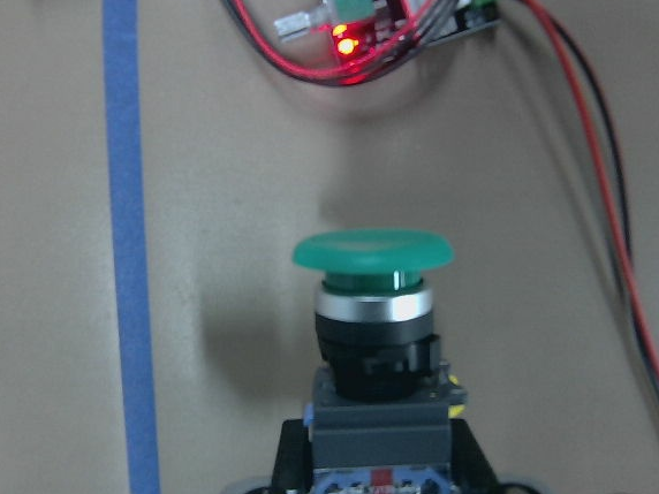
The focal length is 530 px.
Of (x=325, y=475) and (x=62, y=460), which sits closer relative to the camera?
(x=325, y=475)

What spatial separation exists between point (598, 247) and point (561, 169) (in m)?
0.029

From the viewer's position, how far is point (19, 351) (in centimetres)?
16.9

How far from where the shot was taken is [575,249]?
0.573 feet

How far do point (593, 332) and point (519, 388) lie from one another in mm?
31

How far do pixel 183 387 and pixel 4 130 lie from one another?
9.6cm

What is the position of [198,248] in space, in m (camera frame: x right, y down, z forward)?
(-0.041, 0.000, 0.168)

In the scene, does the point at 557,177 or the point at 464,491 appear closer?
the point at 464,491

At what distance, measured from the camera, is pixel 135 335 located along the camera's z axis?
0.560 feet

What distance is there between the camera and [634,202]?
0.570ft

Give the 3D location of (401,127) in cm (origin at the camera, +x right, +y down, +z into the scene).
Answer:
(2.2, -3.7, 16.8)

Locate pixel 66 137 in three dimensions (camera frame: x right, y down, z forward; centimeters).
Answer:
(-8.0, -3.3, 16.3)

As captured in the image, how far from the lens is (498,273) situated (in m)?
0.174

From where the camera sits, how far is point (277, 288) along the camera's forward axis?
0.171 m

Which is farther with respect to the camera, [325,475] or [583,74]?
[583,74]

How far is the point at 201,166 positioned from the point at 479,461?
4.51 inches

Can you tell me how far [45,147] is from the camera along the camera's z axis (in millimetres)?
163

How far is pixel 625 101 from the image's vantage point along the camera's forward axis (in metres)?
0.170

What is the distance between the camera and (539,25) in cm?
16.6

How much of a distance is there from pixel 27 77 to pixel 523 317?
17.2 centimetres

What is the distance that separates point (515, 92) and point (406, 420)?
10.6 cm
